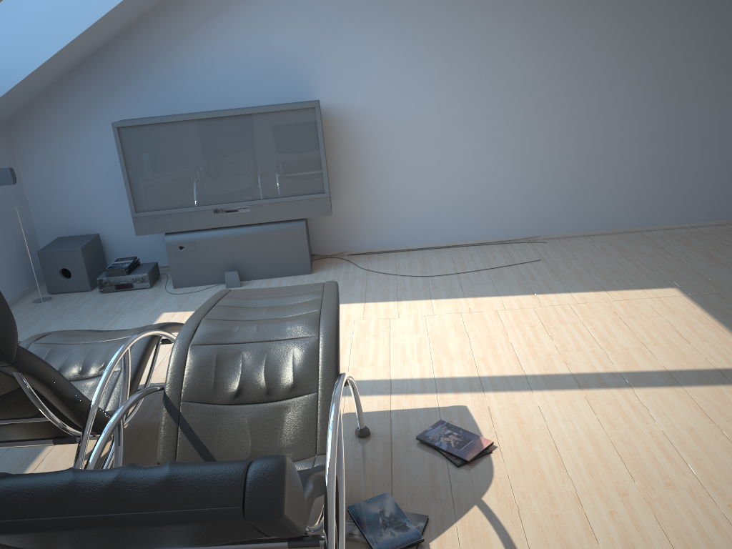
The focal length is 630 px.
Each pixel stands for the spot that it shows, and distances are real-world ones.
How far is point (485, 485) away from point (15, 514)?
6.15 feet

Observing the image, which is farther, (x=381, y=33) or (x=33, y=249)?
(x=33, y=249)

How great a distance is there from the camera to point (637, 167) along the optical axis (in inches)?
223

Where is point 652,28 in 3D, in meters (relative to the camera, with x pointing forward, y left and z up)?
(5.28, -2.38, 2.05)

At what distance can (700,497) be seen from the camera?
97.7 inches

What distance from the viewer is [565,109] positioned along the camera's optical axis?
5511 millimetres

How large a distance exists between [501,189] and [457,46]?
1311 millimetres

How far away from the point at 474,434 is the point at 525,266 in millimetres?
2519

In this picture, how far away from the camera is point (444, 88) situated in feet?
18.0

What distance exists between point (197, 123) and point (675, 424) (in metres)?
4.07

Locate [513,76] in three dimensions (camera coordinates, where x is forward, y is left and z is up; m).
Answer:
(5.43, -1.27, 1.70)

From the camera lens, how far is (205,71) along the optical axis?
550 cm

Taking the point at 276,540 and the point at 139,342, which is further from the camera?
the point at 139,342

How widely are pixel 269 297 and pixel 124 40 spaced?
3.51 m

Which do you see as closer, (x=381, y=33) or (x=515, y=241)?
(x=381, y=33)

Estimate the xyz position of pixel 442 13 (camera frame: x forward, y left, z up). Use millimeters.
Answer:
(5289, -635, 2174)

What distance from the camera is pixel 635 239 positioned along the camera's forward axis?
5643mm

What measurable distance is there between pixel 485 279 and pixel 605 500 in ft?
8.72

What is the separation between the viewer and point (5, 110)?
5347 mm

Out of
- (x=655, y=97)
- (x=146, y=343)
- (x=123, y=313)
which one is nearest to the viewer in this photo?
(x=146, y=343)

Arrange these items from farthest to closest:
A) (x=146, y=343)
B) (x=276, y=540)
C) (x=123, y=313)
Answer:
(x=123, y=313) → (x=146, y=343) → (x=276, y=540)

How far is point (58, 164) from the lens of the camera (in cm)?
580

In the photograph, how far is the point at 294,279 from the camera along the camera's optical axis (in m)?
5.49
